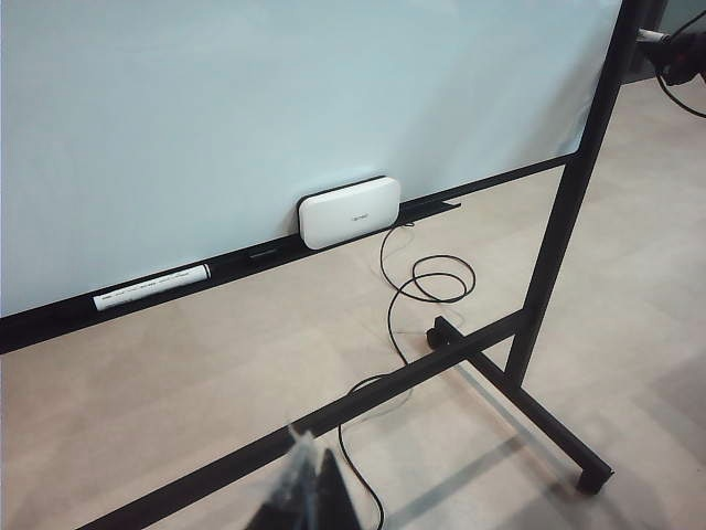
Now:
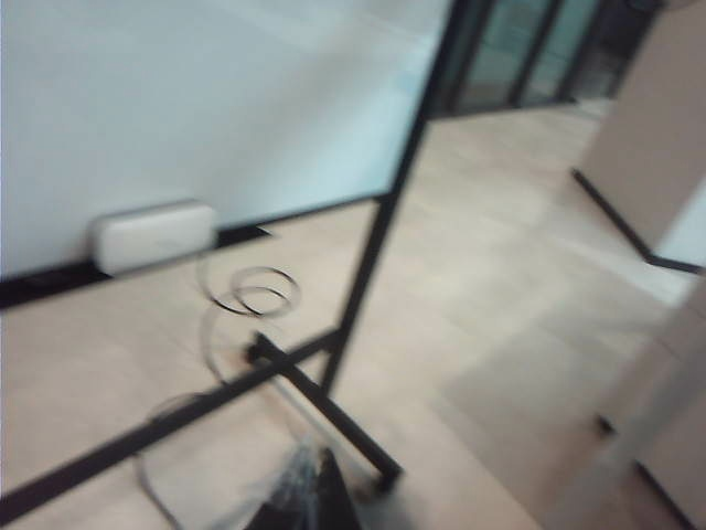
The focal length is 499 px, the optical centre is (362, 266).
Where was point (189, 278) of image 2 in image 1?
[372, 264]
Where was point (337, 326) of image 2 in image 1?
[528, 307]
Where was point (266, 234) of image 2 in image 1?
[451, 208]
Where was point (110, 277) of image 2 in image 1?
[315, 253]
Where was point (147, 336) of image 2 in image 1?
[338, 322]
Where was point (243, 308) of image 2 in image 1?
[423, 295]
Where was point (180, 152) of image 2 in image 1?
[369, 129]
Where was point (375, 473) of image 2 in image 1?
[574, 468]
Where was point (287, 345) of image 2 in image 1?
[471, 331]
